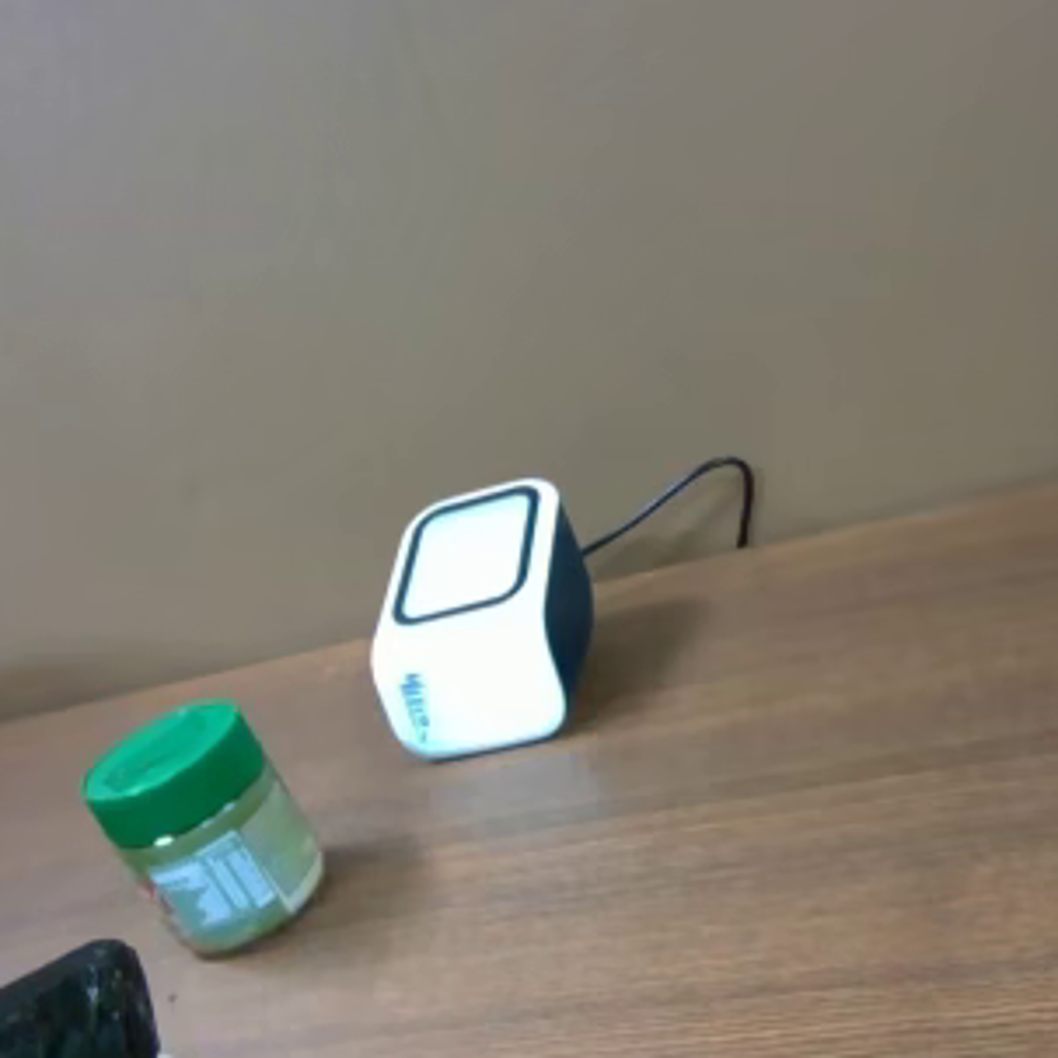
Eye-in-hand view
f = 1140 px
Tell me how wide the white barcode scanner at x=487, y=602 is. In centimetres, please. About 10.7 centimetres.
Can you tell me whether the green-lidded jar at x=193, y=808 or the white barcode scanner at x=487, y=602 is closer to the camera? The green-lidded jar.
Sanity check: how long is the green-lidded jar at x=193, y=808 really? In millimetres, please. About 98 millimetres.
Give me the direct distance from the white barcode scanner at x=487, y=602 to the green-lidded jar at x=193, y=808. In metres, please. About 0.154 metres.
